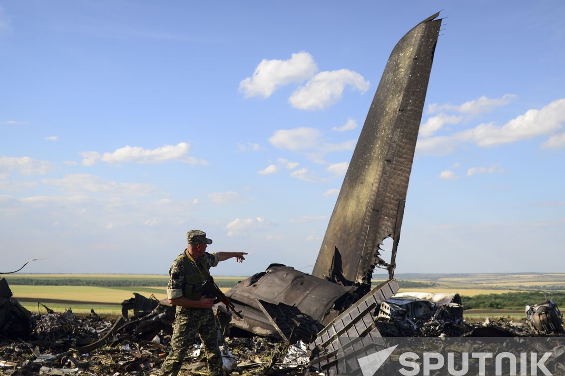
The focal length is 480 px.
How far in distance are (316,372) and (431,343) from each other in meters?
3.27

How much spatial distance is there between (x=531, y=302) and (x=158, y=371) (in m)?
25.3

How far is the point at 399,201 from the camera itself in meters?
11.5

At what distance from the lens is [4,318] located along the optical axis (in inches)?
452

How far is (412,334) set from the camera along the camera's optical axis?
10848 mm

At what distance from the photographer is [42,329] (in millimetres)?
11613

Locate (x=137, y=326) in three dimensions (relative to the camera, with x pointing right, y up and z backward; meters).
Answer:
(-3.34, -3.21, -11.29)

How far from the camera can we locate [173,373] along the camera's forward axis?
266 inches

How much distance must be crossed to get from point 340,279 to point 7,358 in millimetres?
7284

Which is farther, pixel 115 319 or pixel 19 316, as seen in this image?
pixel 115 319

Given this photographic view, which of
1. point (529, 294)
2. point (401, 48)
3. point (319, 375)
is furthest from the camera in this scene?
point (529, 294)

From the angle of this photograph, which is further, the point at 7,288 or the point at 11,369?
the point at 7,288

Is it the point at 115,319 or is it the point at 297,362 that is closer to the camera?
the point at 297,362

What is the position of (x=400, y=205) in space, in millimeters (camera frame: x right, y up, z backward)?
(2873, -414, -11511)

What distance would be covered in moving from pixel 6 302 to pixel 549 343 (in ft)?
38.9

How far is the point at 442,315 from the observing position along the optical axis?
38.9ft

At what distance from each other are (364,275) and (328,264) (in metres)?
1.47

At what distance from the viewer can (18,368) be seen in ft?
28.3

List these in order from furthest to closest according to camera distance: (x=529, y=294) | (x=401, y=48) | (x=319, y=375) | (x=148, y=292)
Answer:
(x=148, y=292) → (x=529, y=294) → (x=401, y=48) → (x=319, y=375)

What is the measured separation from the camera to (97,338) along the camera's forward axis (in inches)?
447

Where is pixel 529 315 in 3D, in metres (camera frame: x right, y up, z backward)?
(6.98, -3.60, -13.14)

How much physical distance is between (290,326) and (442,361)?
10.5ft

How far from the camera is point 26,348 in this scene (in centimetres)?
1053
